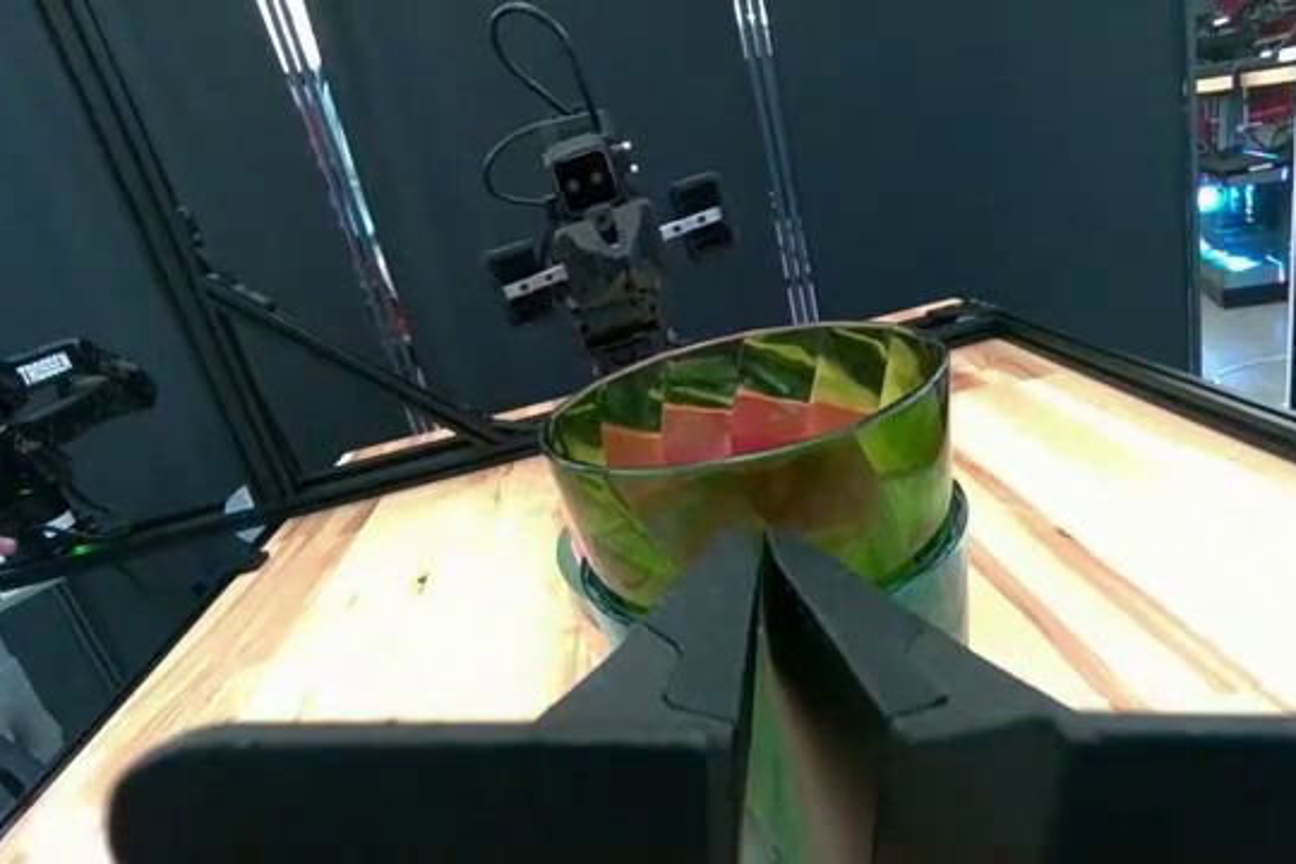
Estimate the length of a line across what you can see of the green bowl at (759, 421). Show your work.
Physical span ~ 7.3 cm
Opposite edges: (558, 482), (945, 447)
Span in pixels = sqrt((945 - 558)**2 + (482 - 447)**2) = 389 px
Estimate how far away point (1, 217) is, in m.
1.16
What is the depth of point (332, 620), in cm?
53.3
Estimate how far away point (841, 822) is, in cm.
7.2
